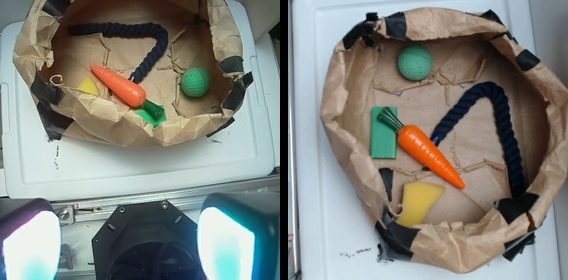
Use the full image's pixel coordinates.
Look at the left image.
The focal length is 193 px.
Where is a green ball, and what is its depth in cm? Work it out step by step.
Pixel: (195, 82)
Endpoints: (180, 82), (209, 82)
Size in the image = 209 - 180 = 29 px
Physical size ~ 3.9 cm
Distance from the camera = focal length * physical size / size in the image = 193 * 3.9 / 29 = 26.0 cm
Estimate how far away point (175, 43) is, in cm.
29.5
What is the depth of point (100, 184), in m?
0.290
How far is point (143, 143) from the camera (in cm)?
18.5
